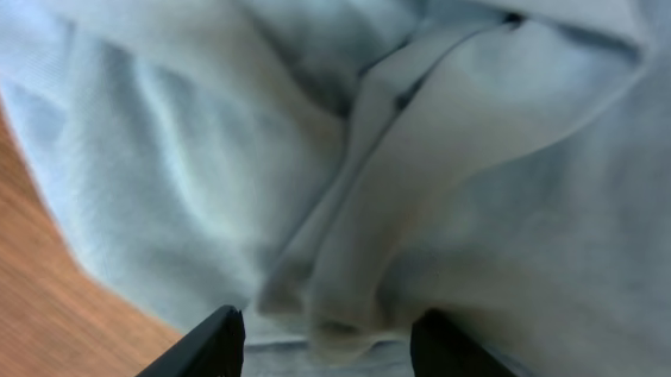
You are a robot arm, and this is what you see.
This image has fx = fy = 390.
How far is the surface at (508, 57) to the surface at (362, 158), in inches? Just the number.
1.6
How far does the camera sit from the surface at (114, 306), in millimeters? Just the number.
139
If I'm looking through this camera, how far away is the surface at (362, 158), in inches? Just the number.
3.8
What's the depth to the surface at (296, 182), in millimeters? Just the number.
100
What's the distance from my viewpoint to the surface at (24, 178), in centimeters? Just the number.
12.9
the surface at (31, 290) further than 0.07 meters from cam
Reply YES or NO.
YES.
